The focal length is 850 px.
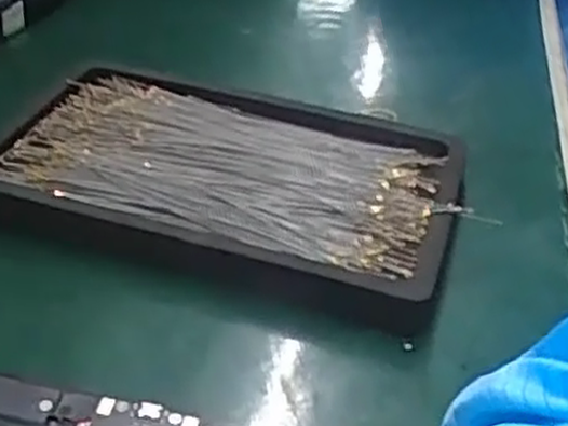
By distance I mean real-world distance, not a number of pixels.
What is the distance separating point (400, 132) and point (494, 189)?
0.063 metres

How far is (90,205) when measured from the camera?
0.412 metres

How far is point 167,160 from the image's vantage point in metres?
0.447

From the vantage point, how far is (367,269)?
1.321 ft

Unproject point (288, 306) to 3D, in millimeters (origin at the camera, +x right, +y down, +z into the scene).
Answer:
(2, 42, 385)

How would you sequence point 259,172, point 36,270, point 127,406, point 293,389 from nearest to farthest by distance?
1. point 127,406
2. point 293,389
3. point 36,270
4. point 259,172

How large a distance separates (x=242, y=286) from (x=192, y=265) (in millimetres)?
25

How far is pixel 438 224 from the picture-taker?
0.424m

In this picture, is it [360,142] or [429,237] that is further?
[360,142]

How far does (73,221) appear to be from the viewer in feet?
1.326

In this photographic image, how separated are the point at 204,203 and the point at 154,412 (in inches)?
5.50

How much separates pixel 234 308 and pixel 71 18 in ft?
1.161

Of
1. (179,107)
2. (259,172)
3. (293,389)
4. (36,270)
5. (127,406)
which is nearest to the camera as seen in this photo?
(127,406)

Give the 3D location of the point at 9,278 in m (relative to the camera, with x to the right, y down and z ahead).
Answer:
(-0.127, 0.031, 0.390)

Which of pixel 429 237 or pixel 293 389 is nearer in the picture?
pixel 293 389

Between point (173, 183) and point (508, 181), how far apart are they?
192 mm

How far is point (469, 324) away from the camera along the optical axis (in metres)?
0.411

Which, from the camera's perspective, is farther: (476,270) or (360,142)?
(360,142)

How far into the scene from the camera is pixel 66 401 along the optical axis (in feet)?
0.988

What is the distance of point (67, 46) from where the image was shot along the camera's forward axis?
66.0 centimetres

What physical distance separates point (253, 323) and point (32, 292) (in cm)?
10.2

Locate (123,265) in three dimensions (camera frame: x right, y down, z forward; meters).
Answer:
(-0.075, 0.025, 0.394)

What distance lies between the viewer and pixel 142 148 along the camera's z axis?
1.489 feet
